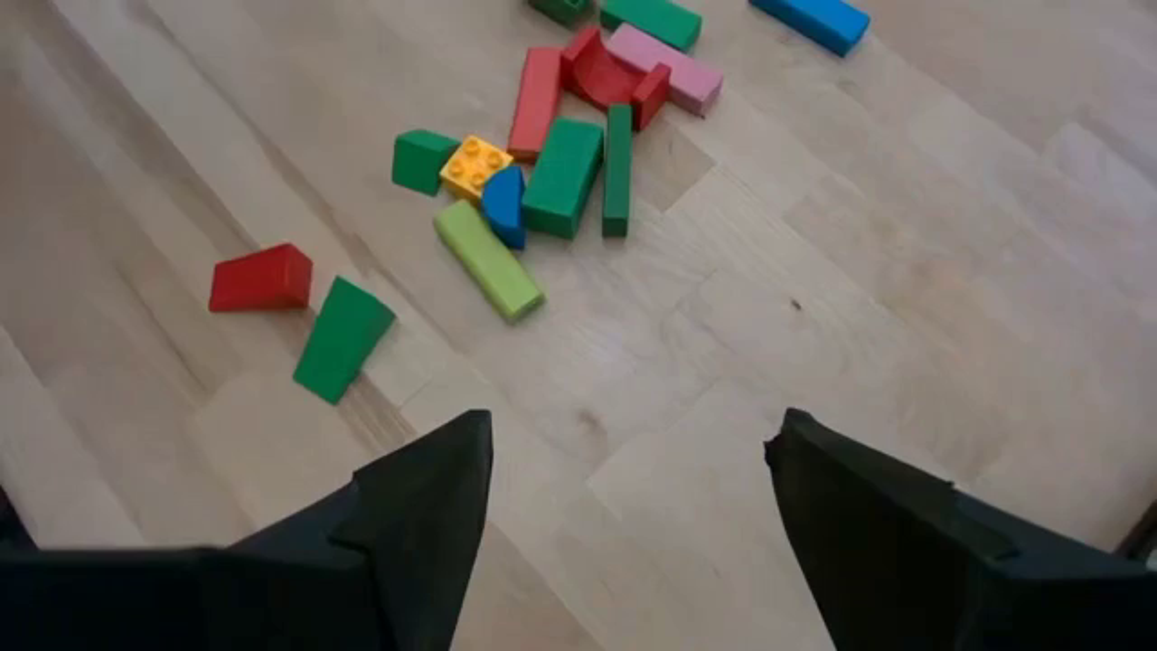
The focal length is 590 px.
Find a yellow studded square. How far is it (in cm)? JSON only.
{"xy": [479, 160], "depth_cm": 34.0}
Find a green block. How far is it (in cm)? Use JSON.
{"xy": [355, 319], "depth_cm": 32.0}
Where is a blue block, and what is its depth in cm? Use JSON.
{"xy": [503, 188], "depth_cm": 32.5}
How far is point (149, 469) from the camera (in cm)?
31.7
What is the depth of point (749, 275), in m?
0.334
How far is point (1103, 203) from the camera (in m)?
0.337
